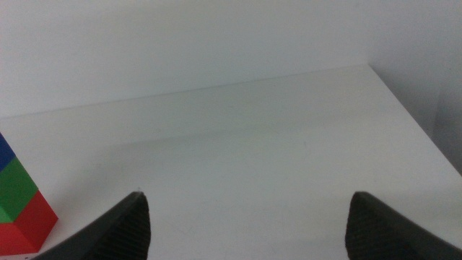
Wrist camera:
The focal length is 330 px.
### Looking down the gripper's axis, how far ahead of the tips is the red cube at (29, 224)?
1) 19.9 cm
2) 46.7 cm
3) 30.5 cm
1

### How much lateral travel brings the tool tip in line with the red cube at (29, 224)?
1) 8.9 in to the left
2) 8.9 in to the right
1

